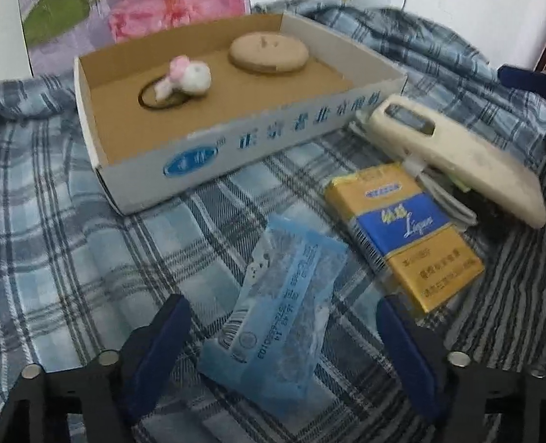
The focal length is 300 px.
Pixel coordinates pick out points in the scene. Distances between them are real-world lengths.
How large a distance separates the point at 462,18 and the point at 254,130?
45.80 inches

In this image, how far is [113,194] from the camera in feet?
0.439

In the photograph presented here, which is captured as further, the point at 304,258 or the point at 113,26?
the point at 113,26

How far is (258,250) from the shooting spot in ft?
0.421

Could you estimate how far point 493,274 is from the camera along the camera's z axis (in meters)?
0.134

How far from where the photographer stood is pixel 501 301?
0.125m

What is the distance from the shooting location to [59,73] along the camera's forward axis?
0.824 ft

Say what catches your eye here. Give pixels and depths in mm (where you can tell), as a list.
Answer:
- box (236, 140): 156 mm
- puff (268, 53): 256 mm
- carton (405, 241): 136 mm
- hair tie (183, 80)
- packet (279, 318): 97 mm

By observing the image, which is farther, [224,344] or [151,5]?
[151,5]

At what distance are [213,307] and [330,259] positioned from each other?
0.058 meters

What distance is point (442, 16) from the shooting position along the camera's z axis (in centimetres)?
68.9

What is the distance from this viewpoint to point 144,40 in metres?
0.227

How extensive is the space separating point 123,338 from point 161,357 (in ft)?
0.179

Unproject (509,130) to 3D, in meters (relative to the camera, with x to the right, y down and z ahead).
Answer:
(0.262, -0.102, 0.240)

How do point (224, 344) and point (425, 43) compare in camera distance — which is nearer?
point (224, 344)

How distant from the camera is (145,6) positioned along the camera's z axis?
0.858 ft

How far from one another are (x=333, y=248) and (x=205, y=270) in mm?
63

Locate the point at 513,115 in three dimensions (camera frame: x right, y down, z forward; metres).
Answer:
(0.280, -0.124, 0.245)
